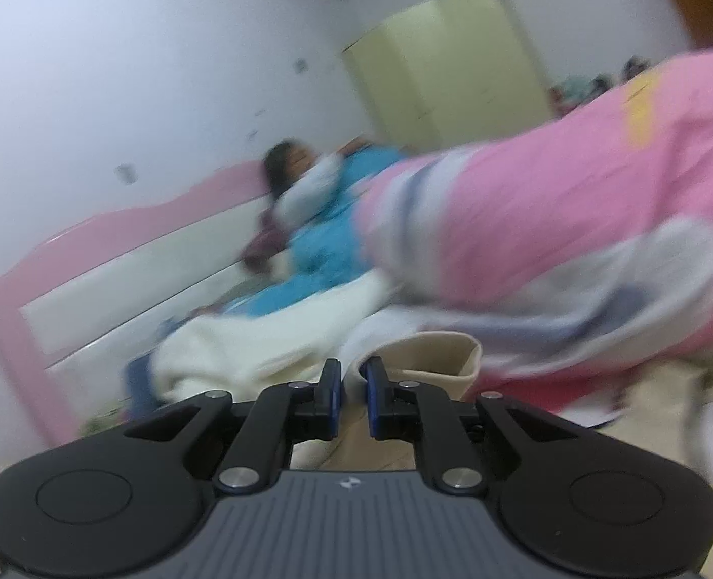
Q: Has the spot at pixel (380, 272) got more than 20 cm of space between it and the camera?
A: Yes.
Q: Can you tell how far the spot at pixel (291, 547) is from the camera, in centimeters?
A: 4.3 cm from the camera.
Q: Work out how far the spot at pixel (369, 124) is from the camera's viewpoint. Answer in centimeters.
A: It's about 219.0 cm away.
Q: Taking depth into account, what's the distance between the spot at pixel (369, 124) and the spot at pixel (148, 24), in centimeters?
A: It comes to 143.8 cm.
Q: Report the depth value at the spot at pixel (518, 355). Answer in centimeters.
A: It's about 37.8 cm away.
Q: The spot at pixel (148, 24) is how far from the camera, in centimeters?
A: It's roughly 117.1 cm from the lens.
